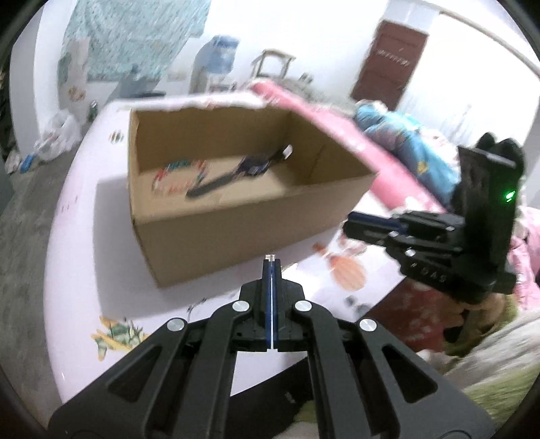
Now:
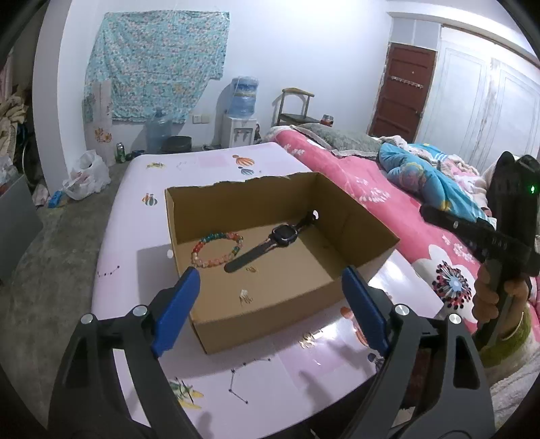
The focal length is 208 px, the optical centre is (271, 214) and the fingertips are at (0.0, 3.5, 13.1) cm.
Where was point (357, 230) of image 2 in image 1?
[330, 164]
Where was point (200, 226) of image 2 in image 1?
[165, 154]
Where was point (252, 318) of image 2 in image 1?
[209, 226]
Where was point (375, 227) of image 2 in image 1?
[349, 160]
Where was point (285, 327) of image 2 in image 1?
[251, 256]
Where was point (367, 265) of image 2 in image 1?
[341, 185]
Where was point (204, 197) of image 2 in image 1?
[169, 122]
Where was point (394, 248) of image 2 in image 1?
[369, 182]
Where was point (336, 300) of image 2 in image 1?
[309, 235]
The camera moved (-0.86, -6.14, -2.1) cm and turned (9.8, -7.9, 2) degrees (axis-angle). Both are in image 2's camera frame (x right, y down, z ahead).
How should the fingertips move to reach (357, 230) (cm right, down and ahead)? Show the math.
Match in image 1: (330, 164)
Lens distortion: too large to triangulate
Depth by eye ≈ 34.8 cm
Right of the camera ≈ 15.3 cm
Down from the camera ≈ 2.8 cm
From the fingertips = (right, down, depth) - fingertips = (15.3, 2.8, 34.8) - (0.0, 3.5, 13.1) = (15.3, -0.7, 21.7) cm
Is that point where the fingertips would close? no
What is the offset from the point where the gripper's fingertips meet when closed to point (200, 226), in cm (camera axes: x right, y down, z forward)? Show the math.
Match in image 1: (165, 154)
Lens distortion: too large to triangulate
Depth by eye ≈ 35.3 cm
Right of the camera ≈ -12.5 cm
Down from the camera ≈ 2.1 cm
From the fingertips = (right, down, depth) - fingertips = (-12.5, 2.1, 35.3) - (0.0, 3.5, 13.1) = (-12.5, -1.4, 22.2) cm
Is that point where the fingertips would close? no
